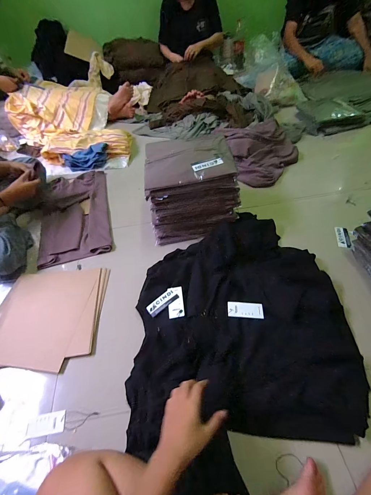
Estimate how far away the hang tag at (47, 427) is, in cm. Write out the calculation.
Edge pixels: (24, 430), (65, 421)
Actual size ≈ 9.1 cm
Apparent size = √((65 - 24)² + (430 - 421)²) = 42 px
Focal length ≈ 240 px
Depth = focal length × actual size / apparent size = 240 × 9.1 / 42 = 52.0 cm
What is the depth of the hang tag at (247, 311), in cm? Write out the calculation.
Edge pixels: (227, 309), (263, 311)
Actual size ≈ 9.5 cm
Apparent size = √((263 - 227)² + (311 - 309)²) = 36 px
Depth = focal length × actual size / apparent size = 240 × 9.5 / 36 = 63.3 cm
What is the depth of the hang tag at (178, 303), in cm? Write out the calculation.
Edge pixels: (174, 287), (177, 318)
Actual size ≈ 8.4 cm
Apparent size = √((177 - 174)² + (318 - 287)²) = 31 px
Depth = focal length × actual size / apparent size = 240 × 8.4 / 31 = 65.0 cm
